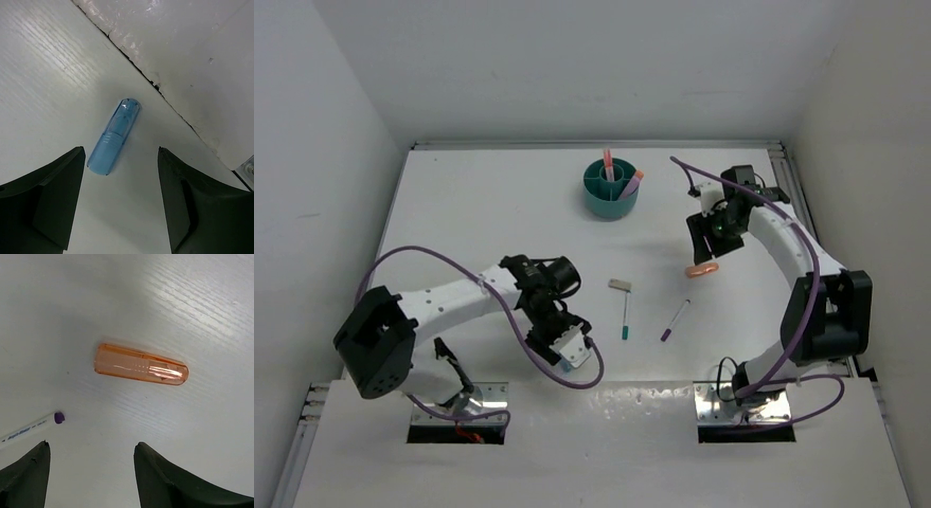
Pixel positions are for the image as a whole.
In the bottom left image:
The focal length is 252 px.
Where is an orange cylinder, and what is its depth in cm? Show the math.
Position in the image: (141, 364)
Edges: (94, 357), (188, 372)
Apparent span = √((188 − 94)² + (372 − 357)²) = 95 px
Actual span ≈ 8.5 cm
Depth = focal length × actual span / apparent span = 252 × 8.5 / 95 = 22.5 cm
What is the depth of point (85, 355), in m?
0.23
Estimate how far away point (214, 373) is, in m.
0.23
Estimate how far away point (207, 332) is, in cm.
21.3
